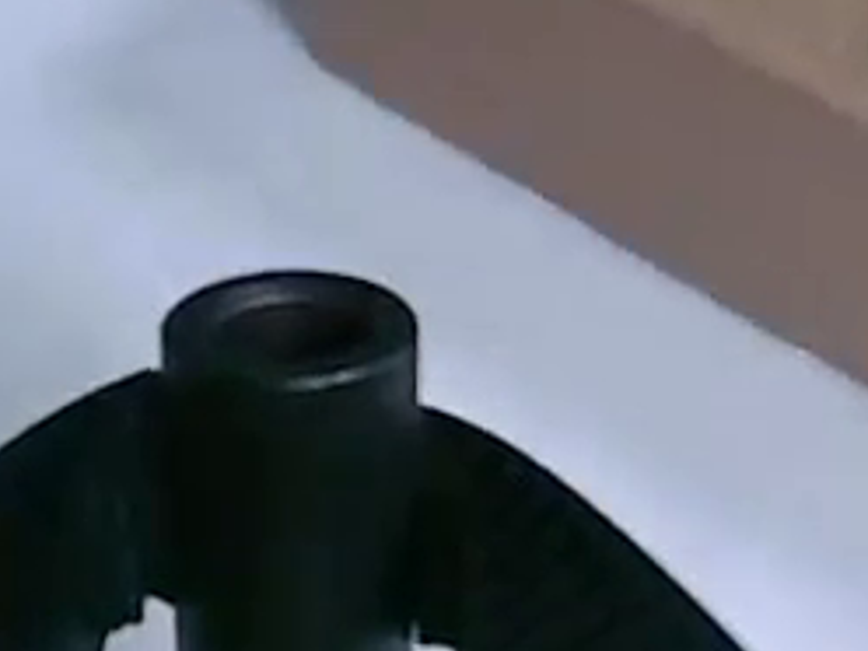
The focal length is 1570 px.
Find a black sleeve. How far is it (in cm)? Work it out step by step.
Position in the image: (288, 596)
Edges: (166, 532), (411, 532)
Size in pixels = 411 - 166 = 245 px
Real size ≈ 2.0 cm
Depth = focal length · real size / size in pixels = 1570 · 2.0 / 245 = 12.8 cm
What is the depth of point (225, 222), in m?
0.28
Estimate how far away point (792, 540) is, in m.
0.25
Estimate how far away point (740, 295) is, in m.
0.27
